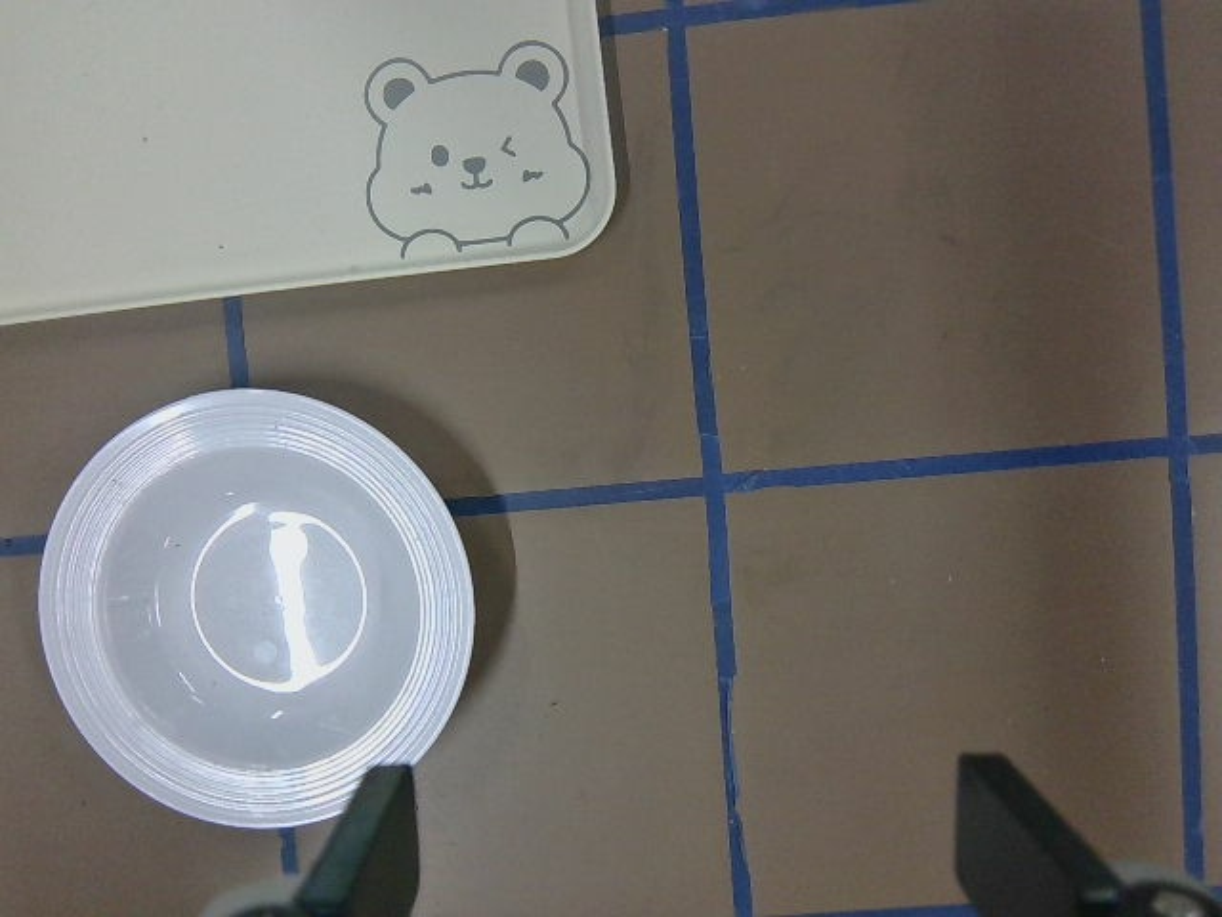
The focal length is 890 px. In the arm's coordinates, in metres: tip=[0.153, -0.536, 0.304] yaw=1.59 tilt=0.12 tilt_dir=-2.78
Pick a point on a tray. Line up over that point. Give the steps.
Tray: pixel (189, 155)
Spot straight below the gripper: (665, 570)
Gap right in the picture ≈ -0.244 m
Gap up in the picture ≈ 0.225 m
Picture right, in the arm's axes = (cos(yaw), sin(yaw)) = (cos(1.59), sin(1.59)) = (-0.019, 1.000)
Picture up, in the arm's axes = (-sin(yaw), cos(yaw)) = (-1.000, -0.019)
Move = gap right × picture right + gap up × picture up = -0.244 × (-0.019, 1.000) + 0.225 × (-1.000, -0.019) = (-0.220, -0.248) m
New position = tip + move = (0.153, -0.536) + (-0.220, -0.248) = (-0.067, -0.784) m
Length of the move = √((-0.220)² + (-0.248)²) = 0.332 m
Lined up before the move (within 0.02 m)? 0.332 ≥ 0.02, so no
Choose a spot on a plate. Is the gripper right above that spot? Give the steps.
Plate: pixel (252, 608)
Spot straight below the gripper: (665, 570)
Gap right in the picture ≈ -0.222 m
Gap up in the picture ≈ -0.016 m
Picture right, in the arm's axes = (cos(yaw), sin(yaw)) = (cos(1.59), sin(1.59)) = (-0.019, 1.000)
Picture up, in the arm's axes = (-sin(yaw), cos(yaw)) = (-1.000, -0.019)
Move = gap right × picture right + gap up × picture up = -0.222 × (-0.019, 1.000) + (-0.016) × (-1.000, -0.019) = (0.020, -0.222) m
New position = tip + move = (0.153, -0.536) + (0.020, -0.222) = (0.173, -0.758) m
Length of the move = √(0.020² + (-0.222)²) = 0.223 m
Lined up (within 0.02 m)? 0.223 ≥ 0.02, so no
